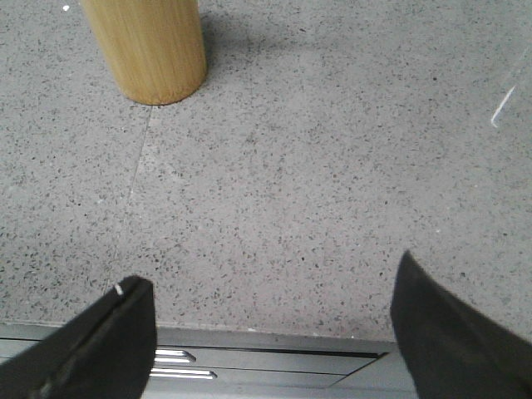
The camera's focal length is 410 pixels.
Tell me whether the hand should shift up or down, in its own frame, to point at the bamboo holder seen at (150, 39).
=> up
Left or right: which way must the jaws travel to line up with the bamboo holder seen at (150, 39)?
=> left
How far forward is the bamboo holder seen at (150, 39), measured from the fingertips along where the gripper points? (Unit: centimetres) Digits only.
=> 20.4
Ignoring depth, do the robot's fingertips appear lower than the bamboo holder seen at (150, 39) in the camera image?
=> yes
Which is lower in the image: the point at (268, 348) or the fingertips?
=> the point at (268, 348)
